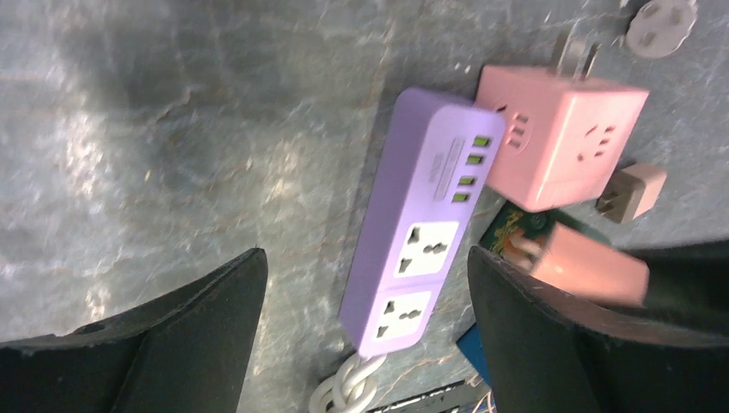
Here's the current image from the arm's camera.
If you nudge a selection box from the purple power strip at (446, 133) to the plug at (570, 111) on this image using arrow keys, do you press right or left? Right
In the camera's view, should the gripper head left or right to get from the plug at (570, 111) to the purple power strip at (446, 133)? Left
